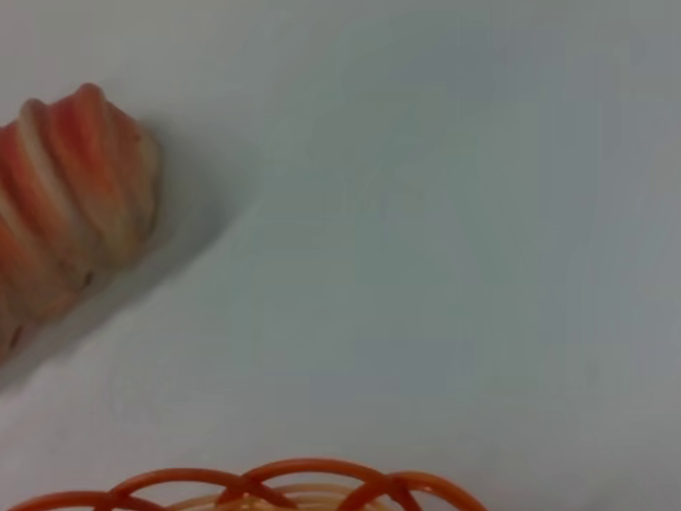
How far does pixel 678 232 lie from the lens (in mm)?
234

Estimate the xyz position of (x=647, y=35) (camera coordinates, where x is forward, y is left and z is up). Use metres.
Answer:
(0.260, -0.092, 0.066)

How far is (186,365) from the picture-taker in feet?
0.865

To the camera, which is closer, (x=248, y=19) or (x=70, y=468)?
(x=70, y=468)

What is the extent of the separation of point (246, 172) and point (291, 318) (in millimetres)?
55

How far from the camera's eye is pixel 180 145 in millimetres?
296

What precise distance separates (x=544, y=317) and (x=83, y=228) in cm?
13.7

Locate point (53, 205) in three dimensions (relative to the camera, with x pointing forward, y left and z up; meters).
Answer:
(0.258, 0.084, 0.015)

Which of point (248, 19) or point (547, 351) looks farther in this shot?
point (248, 19)

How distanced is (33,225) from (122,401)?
59 mm

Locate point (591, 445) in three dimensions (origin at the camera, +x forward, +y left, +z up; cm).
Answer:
(21.9, -6.4, -4.8)

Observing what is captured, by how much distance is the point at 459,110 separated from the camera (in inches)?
10.59

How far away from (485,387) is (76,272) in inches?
5.10

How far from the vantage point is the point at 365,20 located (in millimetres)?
294

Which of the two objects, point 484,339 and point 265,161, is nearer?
point 484,339

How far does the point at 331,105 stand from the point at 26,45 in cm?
13.1

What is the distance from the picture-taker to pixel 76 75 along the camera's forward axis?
12.73 inches

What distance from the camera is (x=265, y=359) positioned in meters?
0.256

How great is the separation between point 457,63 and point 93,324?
0.467 ft

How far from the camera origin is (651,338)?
0.739 feet

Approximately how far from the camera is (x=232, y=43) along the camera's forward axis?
30.7 cm
